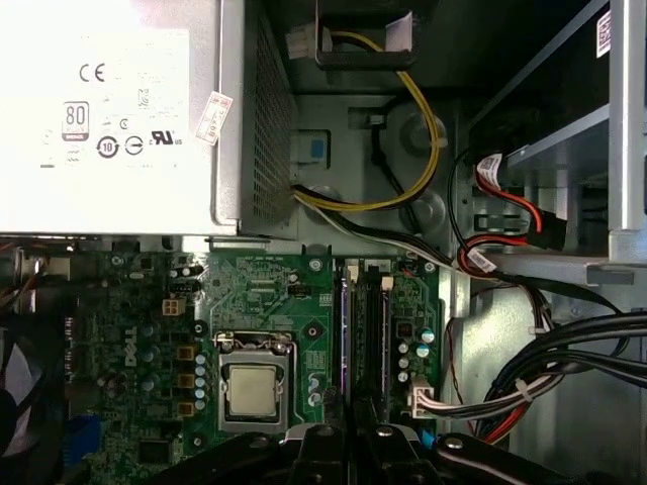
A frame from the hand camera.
depth from camera for the power supply at (112, 112)
Reply in plain English.
Answer: The camera is 0.120 m from the power supply at (112, 112).
depth from camera for the spot at pixel (321, 96)
Reply in plain English.
Answer: The camera is 0.270 m from the spot at pixel (321, 96).
depth from camera for the spot at pixel (133, 325)
Reply in plain English.
Answer: The camera is 0.266 m from the spot at pixel (133, 325).
depth from camera for the spot at pixel (229, 92)
Reply in plain English.
Answer: The camera is 0.118 m from the spot at pixel (229, 92).
depth from camera for the spot at pixel (304, 67)
Reply in plain English.
Answer: The camera is 0.230 m from the spot at pixel (304, 67).
depth from camera for the spot at pixel (440, 376)
Reply in plain English.
Answer: The camera is 0.262 m from the spot at pixel (440, 376).
Along the viewing direction, how far away is the spot at pixel (119, 330)? Reply in plain English.
Answer: It's 0.266 m away.
Range to the spot at pixel (181, 449)? Reply in plain English.
Answer: About 0.263 m.
